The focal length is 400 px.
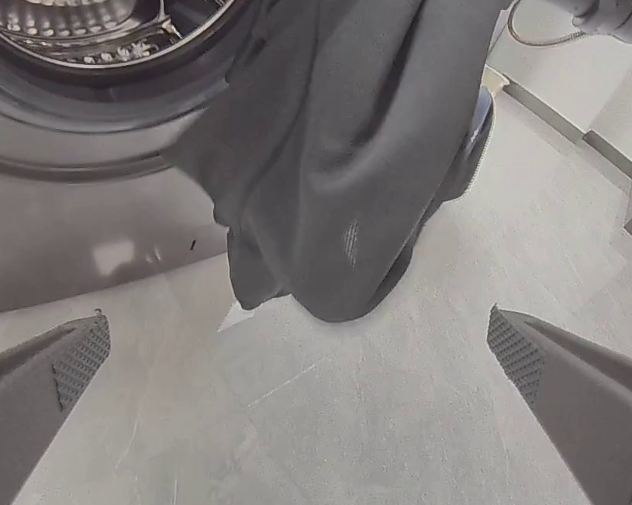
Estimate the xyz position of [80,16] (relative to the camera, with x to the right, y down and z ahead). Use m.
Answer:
(-0.339, -0.313, 0.444)

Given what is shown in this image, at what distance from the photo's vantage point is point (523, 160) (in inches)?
62.71

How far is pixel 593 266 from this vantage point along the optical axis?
1218 millimetres

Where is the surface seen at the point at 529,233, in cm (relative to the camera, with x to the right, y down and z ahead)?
(65.0, -2.8, 118.4)

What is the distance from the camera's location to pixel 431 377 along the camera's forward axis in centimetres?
70.0

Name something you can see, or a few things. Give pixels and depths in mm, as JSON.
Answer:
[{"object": "garment", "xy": [354, 83], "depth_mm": 177}]

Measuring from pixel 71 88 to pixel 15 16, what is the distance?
25.6 cm

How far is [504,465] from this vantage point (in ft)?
2.085

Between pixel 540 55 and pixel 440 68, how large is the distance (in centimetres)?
234.3

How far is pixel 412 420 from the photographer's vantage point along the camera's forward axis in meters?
0.633

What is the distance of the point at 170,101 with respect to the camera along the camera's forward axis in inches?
13.64

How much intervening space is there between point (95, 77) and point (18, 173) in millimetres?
118

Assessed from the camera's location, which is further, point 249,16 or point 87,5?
point 87,5

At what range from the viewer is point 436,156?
17.8 cm

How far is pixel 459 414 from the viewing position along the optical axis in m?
0.669

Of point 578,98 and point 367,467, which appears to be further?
point 578,98

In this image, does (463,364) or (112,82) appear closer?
(112,82)

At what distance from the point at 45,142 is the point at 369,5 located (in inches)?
11.69
